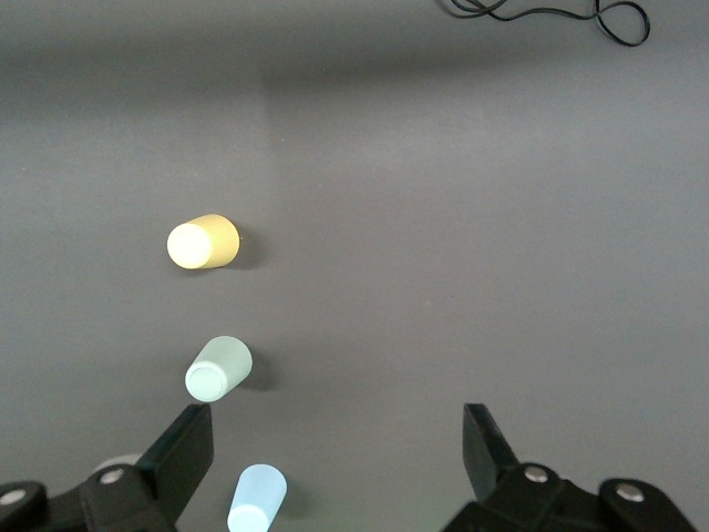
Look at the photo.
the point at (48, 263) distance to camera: 0.624 m
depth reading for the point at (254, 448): 0.662 m
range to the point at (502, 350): 0.632 m
